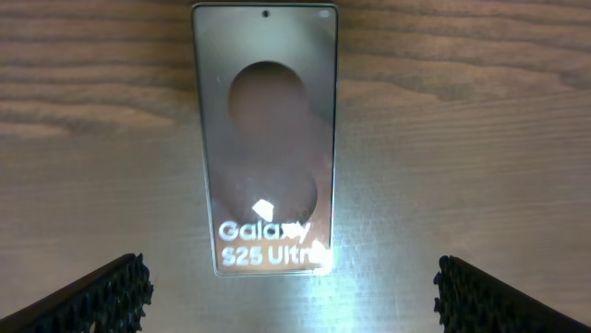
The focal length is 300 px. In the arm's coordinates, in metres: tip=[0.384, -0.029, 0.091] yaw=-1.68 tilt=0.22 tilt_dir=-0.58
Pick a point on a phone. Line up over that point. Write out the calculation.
Phone: at (265, 43)
Spot straight below the gripper: (280, 180)
Offset right in the picture ≈ -0.008 m
Offset up in the picture ≈ 0.080 m
Picture right, in the arm's axes = (cos(yaw), sin(yaw)) = (cos(-1.68), sin(-1.68)) = (-0.109, -0.994)
Picture up, in the arm's axes = (-sin(yaw), cos(yaw)) = (0.994, -0.109)
Move = offset right × picture right + offset up × picture up = -0.008 × (-0.109, -0.994) + 0.080 × (0.994, -0.109) = (0.080, -0.001) m
Goal = tip + move = (0.384, -0.029) + (0.080, -0.001) = (0.464, -0.030) m
Length of the move = √(0.080² + (-0.001)²) = 0.080 m
Lined up before the move (within 0.02 m)? 0.080 ≥ 0.02, so no
